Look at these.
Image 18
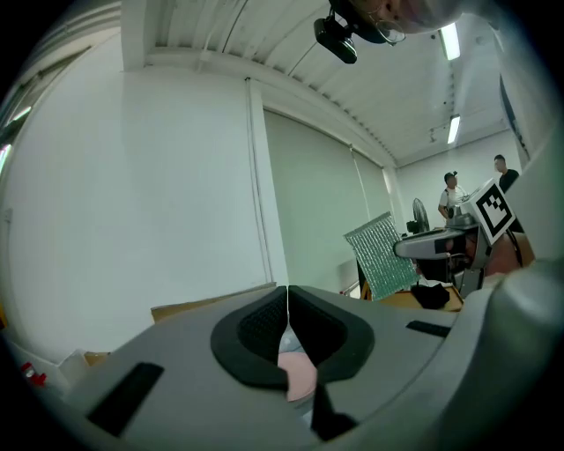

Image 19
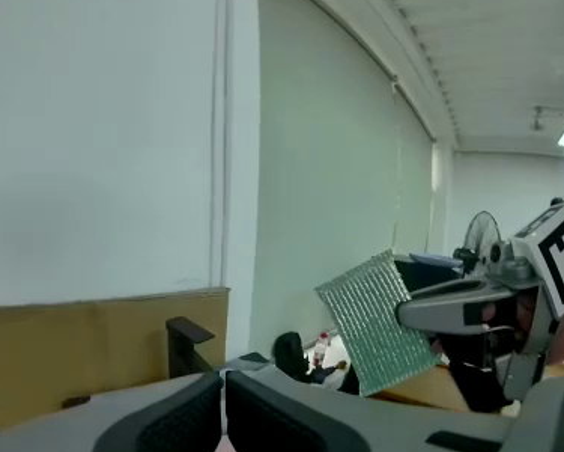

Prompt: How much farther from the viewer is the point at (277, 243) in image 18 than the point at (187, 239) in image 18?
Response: About 210 millimeters.

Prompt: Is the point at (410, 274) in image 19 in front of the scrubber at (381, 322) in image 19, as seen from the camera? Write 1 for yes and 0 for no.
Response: 0

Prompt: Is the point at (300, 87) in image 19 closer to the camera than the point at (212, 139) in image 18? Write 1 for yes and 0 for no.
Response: 0

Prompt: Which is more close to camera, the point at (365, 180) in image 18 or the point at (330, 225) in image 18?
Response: The point at (330, 225) in image 18.

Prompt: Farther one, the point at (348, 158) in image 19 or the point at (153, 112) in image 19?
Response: The point at (348, 158) in image 19.

